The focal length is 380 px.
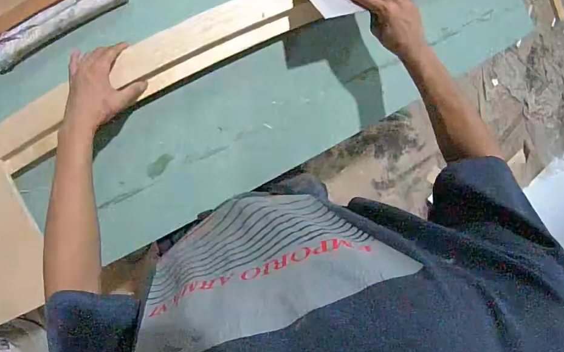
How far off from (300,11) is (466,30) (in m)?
0.398

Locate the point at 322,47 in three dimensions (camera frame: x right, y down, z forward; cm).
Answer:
(7.4, -22.2, 62.3)

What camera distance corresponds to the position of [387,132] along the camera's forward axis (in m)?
1.529

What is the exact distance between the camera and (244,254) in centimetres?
35.6

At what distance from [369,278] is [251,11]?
44.8cm

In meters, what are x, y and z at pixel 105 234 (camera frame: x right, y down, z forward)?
(-0.287, 0.098, 0.558)

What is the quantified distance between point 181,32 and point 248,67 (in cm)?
13.2

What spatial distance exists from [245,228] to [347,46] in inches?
15.73

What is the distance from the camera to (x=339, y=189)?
152.6 cm

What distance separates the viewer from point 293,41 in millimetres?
609

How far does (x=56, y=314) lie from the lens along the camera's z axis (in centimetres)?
30.3

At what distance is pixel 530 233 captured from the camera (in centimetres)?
27.0

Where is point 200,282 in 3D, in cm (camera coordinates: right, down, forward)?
(-7.4, 10.0, 33.2)

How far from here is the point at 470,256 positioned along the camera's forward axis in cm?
25.2

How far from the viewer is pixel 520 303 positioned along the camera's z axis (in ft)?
0.743

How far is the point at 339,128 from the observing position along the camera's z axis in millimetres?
644
